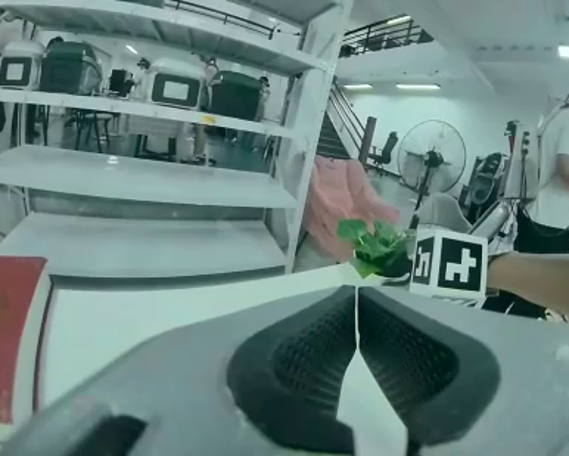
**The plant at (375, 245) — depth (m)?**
0.380

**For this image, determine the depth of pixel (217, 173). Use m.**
1.612

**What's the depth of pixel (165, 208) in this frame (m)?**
1.808

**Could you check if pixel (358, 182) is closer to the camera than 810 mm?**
no

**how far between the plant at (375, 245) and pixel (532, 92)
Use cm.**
471.3

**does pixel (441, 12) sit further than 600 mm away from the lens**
yes

